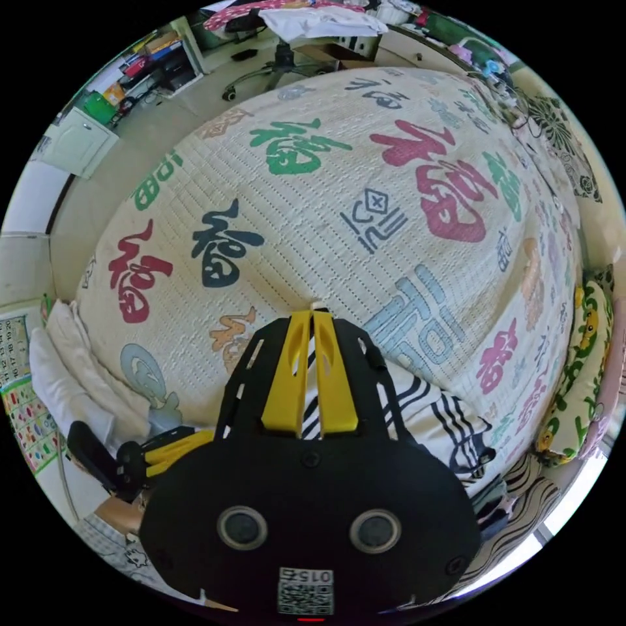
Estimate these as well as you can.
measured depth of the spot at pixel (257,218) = 16 centimetres
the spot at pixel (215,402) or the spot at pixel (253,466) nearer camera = the spot at pixel (253,466)
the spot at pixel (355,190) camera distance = 16 centimetres
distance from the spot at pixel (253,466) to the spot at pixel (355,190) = 22 centimetres
